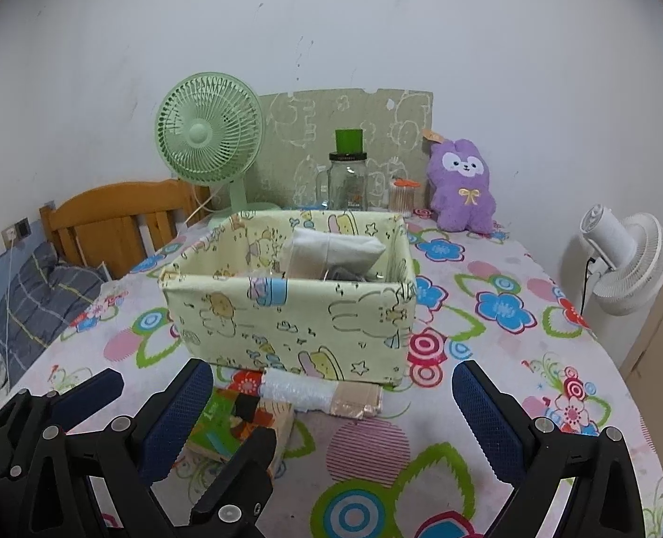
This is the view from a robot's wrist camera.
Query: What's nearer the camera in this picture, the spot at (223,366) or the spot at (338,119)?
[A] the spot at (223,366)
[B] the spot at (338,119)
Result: [A]
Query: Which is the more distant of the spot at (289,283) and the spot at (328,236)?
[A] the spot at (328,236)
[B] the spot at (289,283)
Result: [A]
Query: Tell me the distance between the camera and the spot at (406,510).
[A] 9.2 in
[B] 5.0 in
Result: [B]
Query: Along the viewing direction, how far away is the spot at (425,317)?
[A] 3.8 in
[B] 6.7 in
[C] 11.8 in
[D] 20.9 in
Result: [C]
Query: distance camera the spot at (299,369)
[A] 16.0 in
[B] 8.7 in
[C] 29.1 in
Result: [B]
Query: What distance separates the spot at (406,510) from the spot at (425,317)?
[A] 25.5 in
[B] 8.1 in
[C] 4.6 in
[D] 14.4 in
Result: [B]
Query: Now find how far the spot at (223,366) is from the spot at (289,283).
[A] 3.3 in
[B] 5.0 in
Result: [B]
